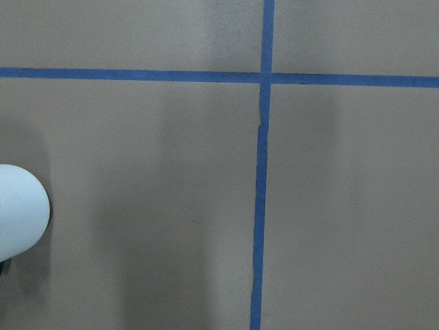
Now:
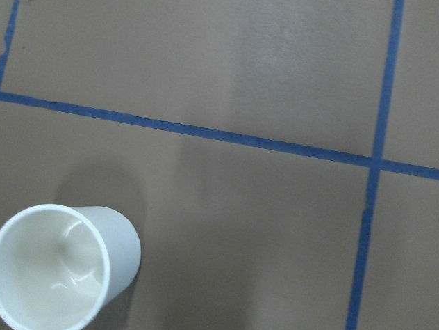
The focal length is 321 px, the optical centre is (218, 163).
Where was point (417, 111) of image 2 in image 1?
[300, 18]
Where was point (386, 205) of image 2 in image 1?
[280, 117]
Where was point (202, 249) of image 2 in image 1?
[109, 190]
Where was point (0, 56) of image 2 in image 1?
out of view
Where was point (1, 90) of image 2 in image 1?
out of view
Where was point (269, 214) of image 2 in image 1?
[169, 145]
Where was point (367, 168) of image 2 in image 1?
[258, 84]
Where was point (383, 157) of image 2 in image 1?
[272, 71]
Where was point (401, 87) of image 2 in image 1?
out of view
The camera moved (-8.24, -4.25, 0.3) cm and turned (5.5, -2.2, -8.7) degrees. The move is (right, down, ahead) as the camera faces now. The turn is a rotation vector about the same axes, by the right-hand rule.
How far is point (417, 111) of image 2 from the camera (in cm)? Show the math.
Same point in image 1: (300, 18)
Lens distortion: small
With the camera's turn undone = (300, 18) rotated by (-5.5, 2.2, 8.7) degrees = (328, 67)
Shift in x = 328 - 417 = -89 px
Pixels from centre = 328 - 218 = 110 px
Depth = (focal length * move right - pixels from centre * move ahead) / shift = (321 * (-8.24) - 110 * 0.3) / (-89) = (-2645.04 - 33) / (-89) = -2678.04 / (-89) = 30.1 cm
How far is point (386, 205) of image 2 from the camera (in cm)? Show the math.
Same point in image 1: (280, 117)
Lens distortion: small
With the camera's turn undone = (280, 117) rotated by (-5.5, 2.2, 8.7) degrees = (296, 159)
Shift in x = 296 - 386 = -90 px
Pixels from centre = 296 - 218 = 78 px
Depth = (focal length * move right - pixels from centre * move ahead) / shift = (321 * (-8.24) - 78 * 0.3) / (-90) = (-2645.04 - 23.4) / (-90) = -2668.44 / (-90) = 29.6 cm
